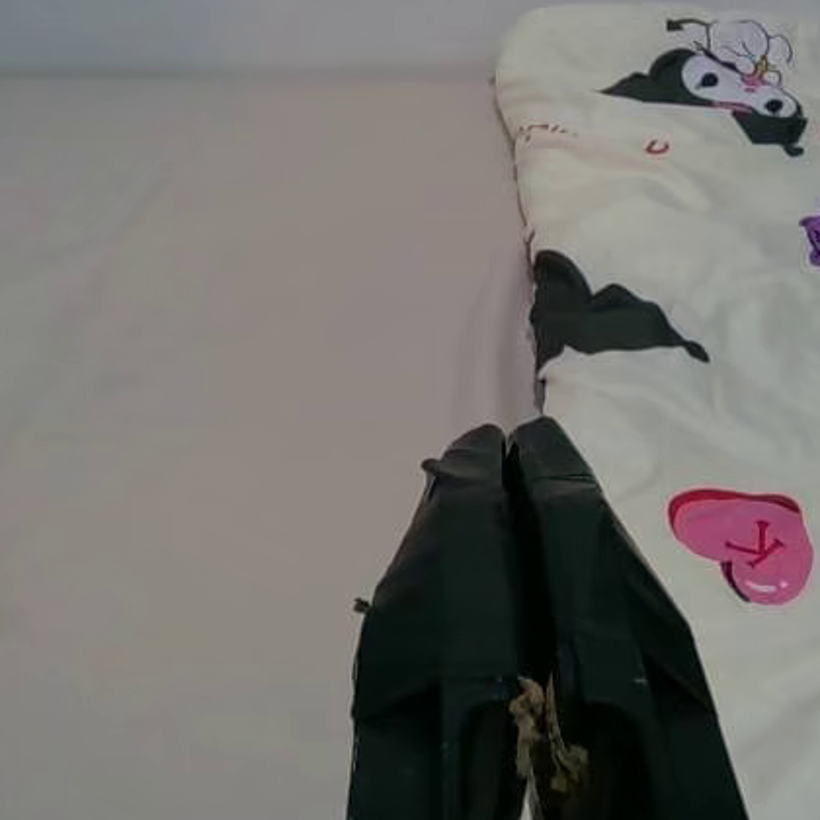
- object width the pink heart at (750, 533): 6.4 cm
- lens-to-pink heart at (750, 533) distance: 39.2 cm
